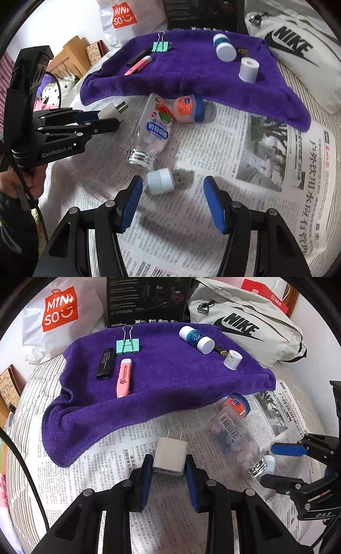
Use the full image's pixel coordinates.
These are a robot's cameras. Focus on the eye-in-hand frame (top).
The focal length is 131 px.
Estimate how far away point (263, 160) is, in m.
0.117
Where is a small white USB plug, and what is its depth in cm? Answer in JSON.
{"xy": [162, 181], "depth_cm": 11.0}
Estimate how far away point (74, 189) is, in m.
0.136
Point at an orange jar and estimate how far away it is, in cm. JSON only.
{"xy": [187, 109], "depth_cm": 14.0}
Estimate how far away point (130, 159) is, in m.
0.117
